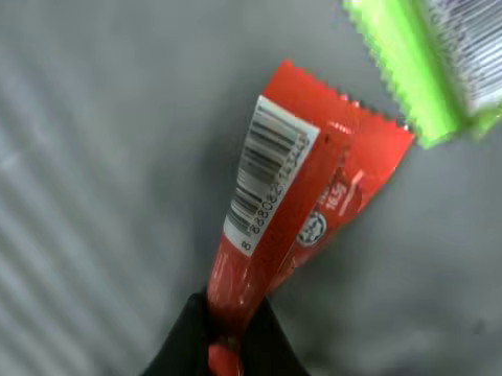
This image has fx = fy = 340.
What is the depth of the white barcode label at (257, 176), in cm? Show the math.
True size: about 3.4 cm
Opposite edges: (227, 238), (290, 112)
Size in pixels = sqrt((290 - 227)^2 + (238 - 112)^2) = 141 px
Distance from the camera = focal length * true size / size in pixels = 340 * 3.4 / 141 = 8.2 cm
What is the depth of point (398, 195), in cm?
8.6
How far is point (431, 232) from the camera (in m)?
0.09
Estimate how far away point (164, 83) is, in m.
0.08
